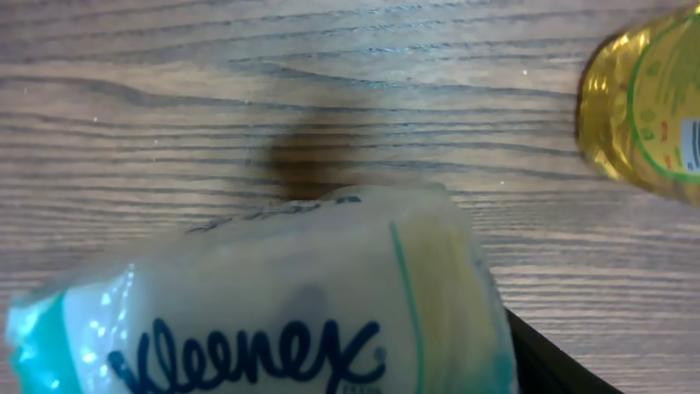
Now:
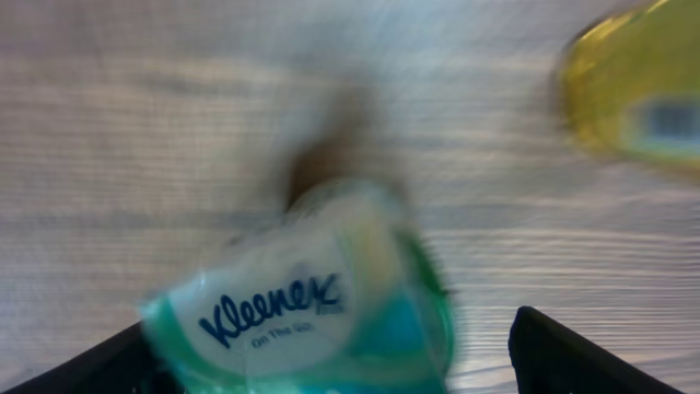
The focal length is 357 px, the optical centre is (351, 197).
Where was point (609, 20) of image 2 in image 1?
[632, 31]
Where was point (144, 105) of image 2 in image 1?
[88, 116]
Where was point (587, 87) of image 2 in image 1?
[614, 104]
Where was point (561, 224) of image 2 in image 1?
[578, 262]
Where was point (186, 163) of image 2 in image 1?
[138, 187]
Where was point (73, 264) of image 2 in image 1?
out of view
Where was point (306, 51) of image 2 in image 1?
[286, 57]
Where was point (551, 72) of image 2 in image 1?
[567, 88]
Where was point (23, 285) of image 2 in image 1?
out of view
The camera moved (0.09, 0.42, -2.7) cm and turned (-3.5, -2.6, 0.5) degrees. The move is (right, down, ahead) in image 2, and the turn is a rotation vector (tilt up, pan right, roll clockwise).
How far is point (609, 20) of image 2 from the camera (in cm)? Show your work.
Match in image 1: (632, 31)
Lens distortion: small
With the camera's turn undone = (632, 31) rotated by (3.5, 2.6, -0.5) degrees = (667, -6)
Parallax in x = 667 - 609 = 58 px
Pixels from centre = 667 - 351 = 316 px
Depth = (focal length · move right - pixels from centre · move ahead) / parallax = (357 · 0.09 - 316 · (-2.7)) / 58 = (32.13 - (-853.2)) / 58 = 885.33 / 58 = 15.3 cm
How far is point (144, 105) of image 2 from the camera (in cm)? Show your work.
Match in image 1: (88, 116)
Lens distortion: small
With the camera's turn undone = (88, 116) rotated by (3.5, 2.6, -0.5) degrees = (108, 98)
Parallax in x = 108 - 144 = -36 px
Pixels from centre = 108 - 351 = -243 px
Depth = (focal length · move right - pixels from centre · move ahead) / parallax = (357 · 0.09 - (-243) · (-2.7)) / (-36) = (32.13 - 656.1) / (-36) = -623.97 / (-36) = 17.3 cm
